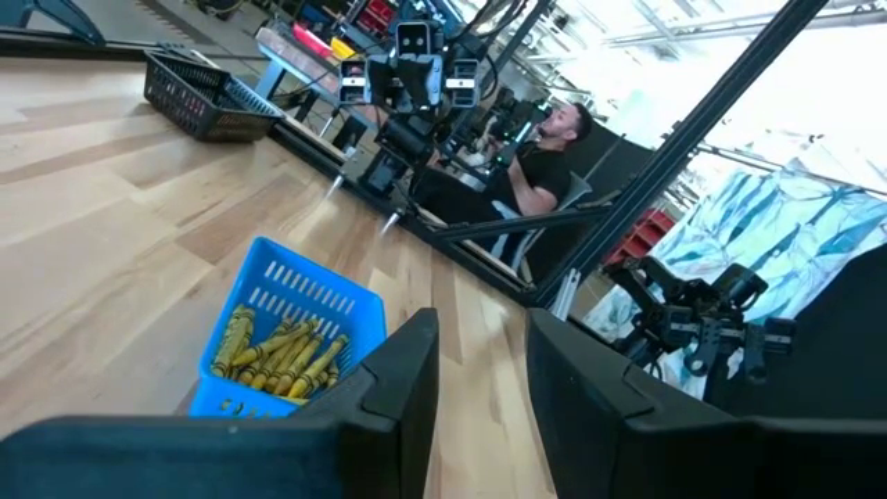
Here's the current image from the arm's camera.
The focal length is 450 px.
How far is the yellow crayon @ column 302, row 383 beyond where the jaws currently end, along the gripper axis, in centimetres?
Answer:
16 cm
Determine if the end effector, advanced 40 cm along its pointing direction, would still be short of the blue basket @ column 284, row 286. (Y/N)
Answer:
N
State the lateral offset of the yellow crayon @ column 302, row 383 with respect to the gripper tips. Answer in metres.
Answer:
0.11 m left
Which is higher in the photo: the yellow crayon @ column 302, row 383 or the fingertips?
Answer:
the fingertips
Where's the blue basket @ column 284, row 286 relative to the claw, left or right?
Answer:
left
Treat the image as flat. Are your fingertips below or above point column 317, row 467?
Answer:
above
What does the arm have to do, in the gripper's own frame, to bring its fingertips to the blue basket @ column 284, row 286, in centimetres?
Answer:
14 cm left / 9 cm down / 23 cm forward
